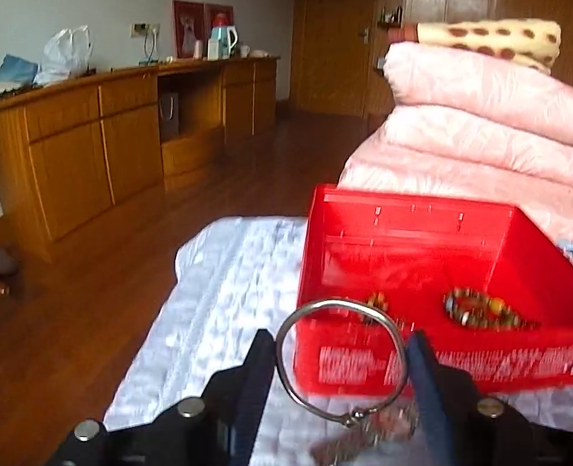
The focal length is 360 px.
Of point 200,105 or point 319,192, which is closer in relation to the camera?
point 319,192

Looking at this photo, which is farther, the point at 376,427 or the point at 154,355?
the point at 154,355

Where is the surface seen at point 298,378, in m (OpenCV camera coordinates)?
(0.007, 0.101, 0.238)

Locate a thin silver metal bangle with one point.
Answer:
[340,358]

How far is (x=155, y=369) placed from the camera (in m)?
0.257

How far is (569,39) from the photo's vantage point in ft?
7.239

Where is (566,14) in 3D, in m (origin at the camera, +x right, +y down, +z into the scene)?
(2.419, -2.080, 2.110)

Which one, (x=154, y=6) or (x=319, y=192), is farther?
(x=154, y=6)

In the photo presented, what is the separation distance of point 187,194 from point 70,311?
959 millimetres

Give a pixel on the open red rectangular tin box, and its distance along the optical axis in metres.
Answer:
[435, 272], 0.378 metres

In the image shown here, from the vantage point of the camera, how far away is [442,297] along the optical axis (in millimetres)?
336

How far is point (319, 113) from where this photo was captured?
3984mm

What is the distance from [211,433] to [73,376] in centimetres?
104.1

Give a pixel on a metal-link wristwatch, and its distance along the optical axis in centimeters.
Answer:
(364, 440), 18.9 centimeters

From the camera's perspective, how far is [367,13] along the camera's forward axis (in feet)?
10.930

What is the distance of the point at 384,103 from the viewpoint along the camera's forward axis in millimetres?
3623

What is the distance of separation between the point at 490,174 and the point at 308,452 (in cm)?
89.8

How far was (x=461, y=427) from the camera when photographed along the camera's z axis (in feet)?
0.202

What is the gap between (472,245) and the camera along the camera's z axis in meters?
0.406

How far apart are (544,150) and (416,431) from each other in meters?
0.954
